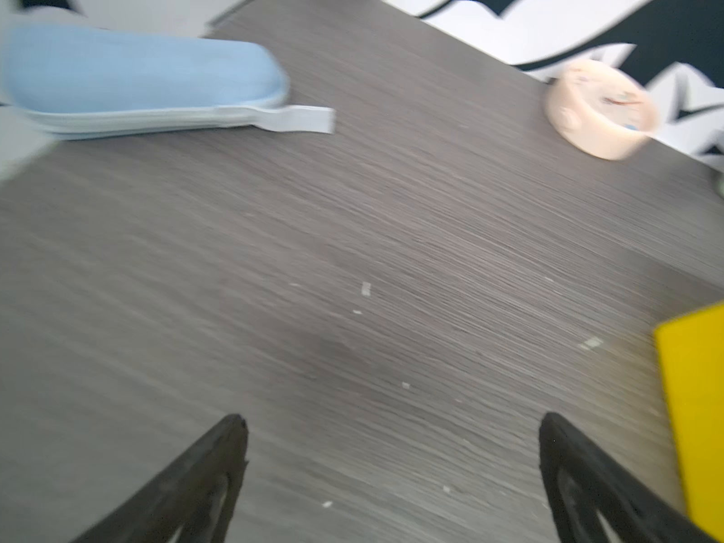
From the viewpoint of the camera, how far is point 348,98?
317 mm

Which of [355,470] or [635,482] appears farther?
[355,470]

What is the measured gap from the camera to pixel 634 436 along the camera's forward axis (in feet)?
0.685

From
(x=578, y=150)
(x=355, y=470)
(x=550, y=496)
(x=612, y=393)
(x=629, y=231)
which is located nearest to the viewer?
(x=550, y=496)

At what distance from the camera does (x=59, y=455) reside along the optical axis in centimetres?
15.9

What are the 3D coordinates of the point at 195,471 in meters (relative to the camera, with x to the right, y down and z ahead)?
(-0.039, 0.044, 0.075)

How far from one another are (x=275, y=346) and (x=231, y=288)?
48mm

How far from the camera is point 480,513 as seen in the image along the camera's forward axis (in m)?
0.175

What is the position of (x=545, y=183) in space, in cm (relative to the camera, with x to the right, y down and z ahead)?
(20.0, -9.1, 31.7)

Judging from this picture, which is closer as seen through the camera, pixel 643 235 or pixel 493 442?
pixel 493 442

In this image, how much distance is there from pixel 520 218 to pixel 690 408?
18.3 cm

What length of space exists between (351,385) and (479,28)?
1.565 feet

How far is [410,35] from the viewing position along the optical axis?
0.406m

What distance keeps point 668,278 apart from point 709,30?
0.292m

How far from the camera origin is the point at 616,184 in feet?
1.125

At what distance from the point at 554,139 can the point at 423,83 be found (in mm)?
175

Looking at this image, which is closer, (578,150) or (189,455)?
(189,455)

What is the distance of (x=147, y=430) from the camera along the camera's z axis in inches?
6.63

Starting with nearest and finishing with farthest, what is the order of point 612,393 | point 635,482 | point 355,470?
point 635,482
point 355,470
point 612,393

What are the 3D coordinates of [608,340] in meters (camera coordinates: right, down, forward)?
(0.206, 0.053, 0.241)

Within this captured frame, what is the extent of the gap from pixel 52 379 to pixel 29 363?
0.050 ft

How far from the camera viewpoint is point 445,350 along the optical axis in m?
0.214

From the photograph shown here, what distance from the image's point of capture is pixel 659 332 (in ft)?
0.810
